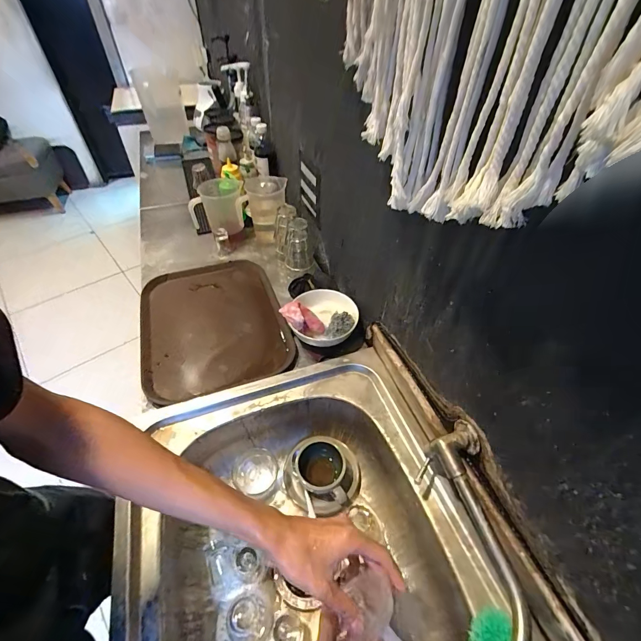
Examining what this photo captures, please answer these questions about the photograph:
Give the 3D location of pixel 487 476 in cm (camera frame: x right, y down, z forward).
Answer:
(22.4, 20.8, 45.3)

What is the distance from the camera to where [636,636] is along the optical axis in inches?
11.75

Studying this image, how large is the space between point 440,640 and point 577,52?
0.67 metres

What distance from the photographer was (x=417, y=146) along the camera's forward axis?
0.32 m

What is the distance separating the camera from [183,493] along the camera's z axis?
34.2cm

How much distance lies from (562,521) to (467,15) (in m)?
0.46

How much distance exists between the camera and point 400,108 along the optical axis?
28.6 cm

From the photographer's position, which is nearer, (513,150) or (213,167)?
(513,150)

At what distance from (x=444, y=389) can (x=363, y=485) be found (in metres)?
0.27

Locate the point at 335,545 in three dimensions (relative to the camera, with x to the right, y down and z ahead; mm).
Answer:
(15, 232, 349)

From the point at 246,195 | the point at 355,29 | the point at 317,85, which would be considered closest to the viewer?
the point at 355,29

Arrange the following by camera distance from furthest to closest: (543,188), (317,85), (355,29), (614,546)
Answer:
(317,85) > (355,29) > (614,546) > (543,188)

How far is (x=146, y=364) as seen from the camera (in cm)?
69.0

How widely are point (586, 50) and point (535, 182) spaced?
0.07 meters

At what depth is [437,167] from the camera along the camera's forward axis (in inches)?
11.96

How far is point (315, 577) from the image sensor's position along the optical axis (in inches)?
13.46

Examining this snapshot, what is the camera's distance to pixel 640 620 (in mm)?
293

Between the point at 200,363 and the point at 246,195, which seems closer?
the point at 200,363

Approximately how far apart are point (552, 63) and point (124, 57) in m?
2.27

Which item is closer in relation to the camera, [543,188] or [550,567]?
[543,188]

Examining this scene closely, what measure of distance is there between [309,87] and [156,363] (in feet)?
1.99

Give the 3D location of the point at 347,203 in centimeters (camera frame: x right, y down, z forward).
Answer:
(6.1, -26.9, 77.4)

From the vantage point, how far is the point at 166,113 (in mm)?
1325
